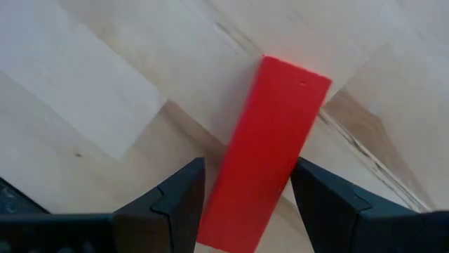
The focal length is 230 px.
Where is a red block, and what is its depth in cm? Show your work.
Pixel: (270, 152)
Edge pixels: (229, 146), (291, 171)
Span in pixels = sqrt((291 - 229)**2 + (171 - 146)**2) = 67 px
Actual span ~ 2.9 cm
Distance from the camera = focal length * actual span / span in pixels = 230 * 2.9 / 67 = 10.0 cm
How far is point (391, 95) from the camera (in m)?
0.105
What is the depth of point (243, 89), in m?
0.108
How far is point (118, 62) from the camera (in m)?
0.108
